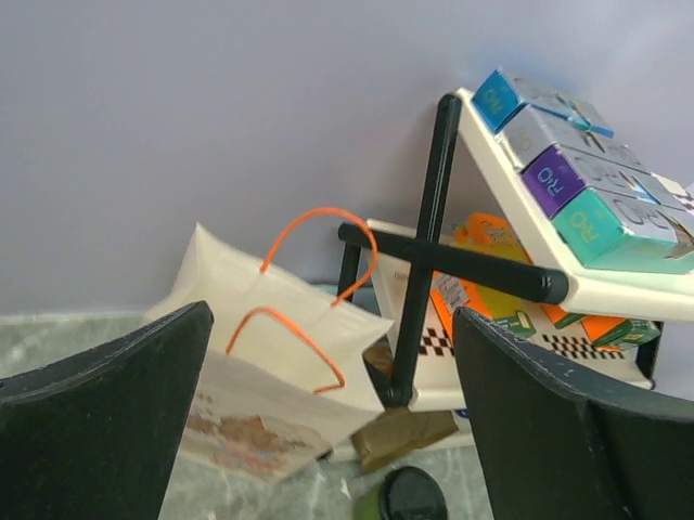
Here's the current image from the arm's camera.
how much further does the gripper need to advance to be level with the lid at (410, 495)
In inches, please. ~0.8 inches
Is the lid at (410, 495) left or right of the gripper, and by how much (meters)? 0.080 meters right
